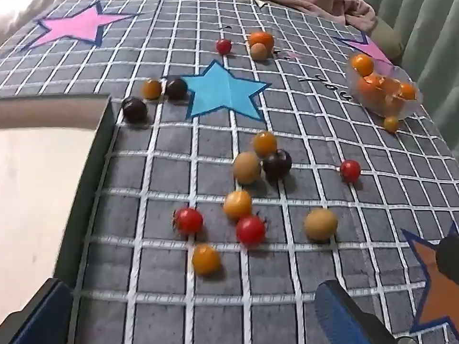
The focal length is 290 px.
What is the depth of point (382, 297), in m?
0.192
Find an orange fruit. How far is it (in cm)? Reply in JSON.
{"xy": [361, 63], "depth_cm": 33.2}
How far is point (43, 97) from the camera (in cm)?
26.1
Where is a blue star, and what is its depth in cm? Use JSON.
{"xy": [215, 89], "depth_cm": 33.2}
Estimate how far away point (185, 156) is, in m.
0.264
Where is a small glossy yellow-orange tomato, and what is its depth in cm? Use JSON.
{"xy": [205, 261], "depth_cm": 19.5}
